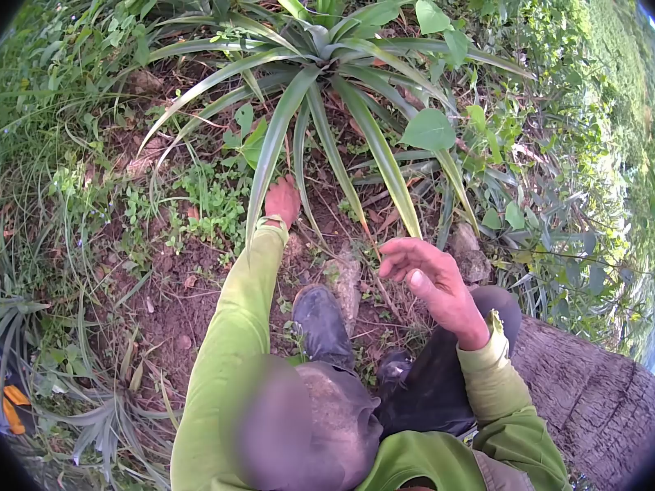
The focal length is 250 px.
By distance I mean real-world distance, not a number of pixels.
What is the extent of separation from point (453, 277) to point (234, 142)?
54.4 centimetres

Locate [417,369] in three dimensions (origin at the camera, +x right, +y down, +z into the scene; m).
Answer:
(0.182, 0.257, 0.445)

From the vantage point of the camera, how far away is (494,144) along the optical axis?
41.6cm

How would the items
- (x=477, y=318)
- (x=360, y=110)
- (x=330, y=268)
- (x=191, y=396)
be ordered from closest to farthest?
(x=191, y=396), (x=477, y=318), (x=360, y=110), (x=330, y=268)

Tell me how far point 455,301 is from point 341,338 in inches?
13.58

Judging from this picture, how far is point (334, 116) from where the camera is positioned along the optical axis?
26.00 inches

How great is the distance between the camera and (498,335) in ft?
0.864

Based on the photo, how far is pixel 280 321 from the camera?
0.564 metres

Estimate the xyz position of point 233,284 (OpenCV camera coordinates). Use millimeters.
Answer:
(-140, 59, 356)

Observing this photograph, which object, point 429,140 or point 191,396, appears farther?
point 429,140

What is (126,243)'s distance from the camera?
0.498 metres

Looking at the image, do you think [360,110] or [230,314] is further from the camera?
[360,110]

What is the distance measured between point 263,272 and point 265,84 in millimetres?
458

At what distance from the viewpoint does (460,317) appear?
24.4cm

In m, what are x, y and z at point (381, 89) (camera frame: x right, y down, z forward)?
(0.119, -0.342, 0.468)

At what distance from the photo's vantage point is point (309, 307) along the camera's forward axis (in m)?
0.537

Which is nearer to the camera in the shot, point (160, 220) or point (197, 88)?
point (197, 88)

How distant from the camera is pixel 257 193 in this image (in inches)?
13.87

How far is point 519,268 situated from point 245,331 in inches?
38.43

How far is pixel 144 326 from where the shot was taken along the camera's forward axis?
50.8cm

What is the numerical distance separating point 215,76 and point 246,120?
0.174 meters

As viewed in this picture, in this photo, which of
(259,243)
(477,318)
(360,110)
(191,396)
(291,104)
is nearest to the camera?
(191,396)

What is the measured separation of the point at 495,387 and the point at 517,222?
0.442m
